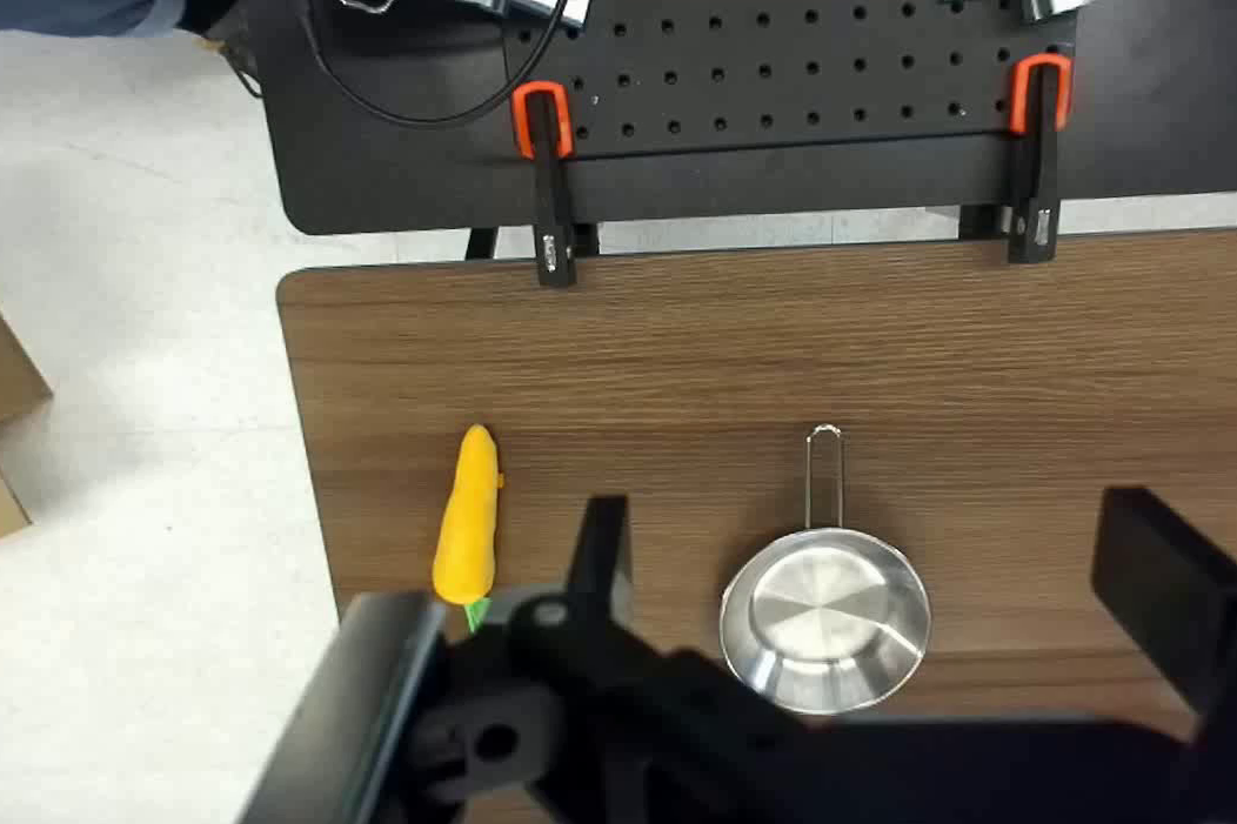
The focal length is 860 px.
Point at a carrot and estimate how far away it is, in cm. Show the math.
Position in the image: (468, 522)
Edge pixels: (456, 606), (492, 435)
Size in pixels = √((492 - 456)² + (606 - 435)²) = 175 px
Real size ≈ 10.6 cm
Depth = focal length · real size / size in pixels = 860 · 10.6 / 175 = 52.1 cm
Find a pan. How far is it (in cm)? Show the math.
Position in the image: (823, 623)
Edge pixels: (767, 544), (931, 630)
Size in pixels = √((931 - 767)² + (630 - 544)²) = 185 px
Real size ≈ 11.8 cm
Depth = focal length · real size / size in pixels = 860 · 11.8 / 185 = 54.9 cm
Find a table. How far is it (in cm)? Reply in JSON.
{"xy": [907, 341], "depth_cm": 52.2}
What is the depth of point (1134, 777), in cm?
8.9
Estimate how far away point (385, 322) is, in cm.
52.2
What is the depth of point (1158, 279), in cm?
50.5
